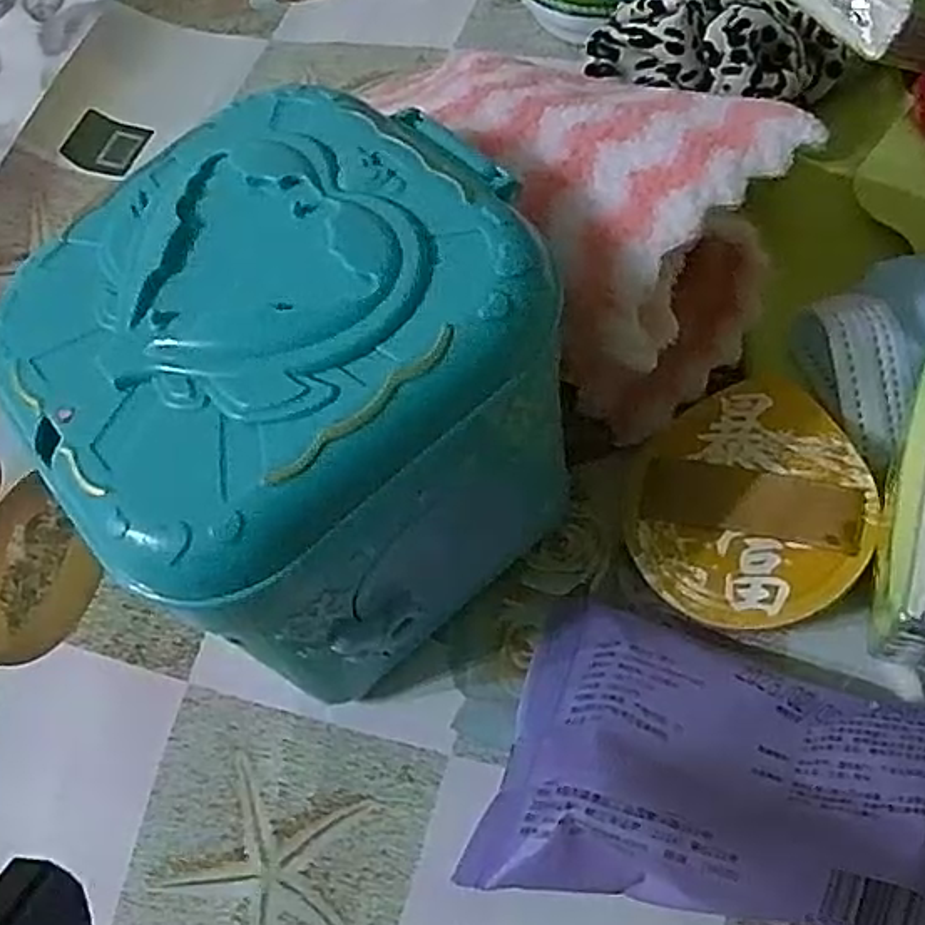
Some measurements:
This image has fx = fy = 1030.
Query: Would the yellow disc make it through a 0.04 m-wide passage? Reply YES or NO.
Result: NO
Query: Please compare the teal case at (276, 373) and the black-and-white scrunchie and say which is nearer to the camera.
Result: The teal case, it seems.
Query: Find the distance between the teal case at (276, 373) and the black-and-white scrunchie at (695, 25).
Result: ~0.156 m
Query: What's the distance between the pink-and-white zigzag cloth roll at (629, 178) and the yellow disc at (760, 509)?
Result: They're about 0.072 m apart.
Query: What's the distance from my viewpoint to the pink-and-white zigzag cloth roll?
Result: Maybe 0.181 m.
